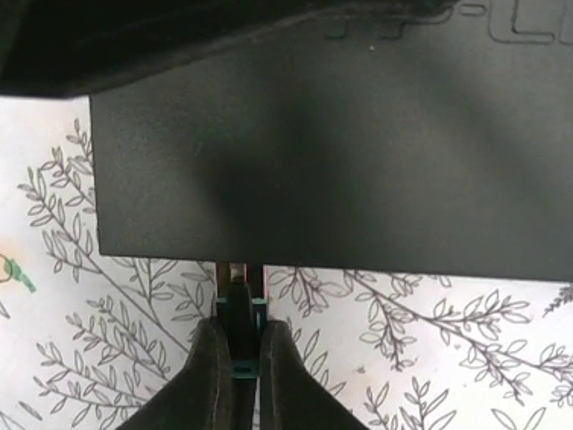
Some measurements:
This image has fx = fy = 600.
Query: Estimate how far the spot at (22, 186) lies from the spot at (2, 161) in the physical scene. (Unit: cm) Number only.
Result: 0.8
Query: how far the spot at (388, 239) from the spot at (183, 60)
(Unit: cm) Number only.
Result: 6.5
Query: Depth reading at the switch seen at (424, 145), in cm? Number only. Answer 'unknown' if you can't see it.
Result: 11.3
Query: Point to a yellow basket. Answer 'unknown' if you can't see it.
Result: unknown
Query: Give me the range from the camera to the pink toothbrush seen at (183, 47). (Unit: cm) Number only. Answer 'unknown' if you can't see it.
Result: unknown
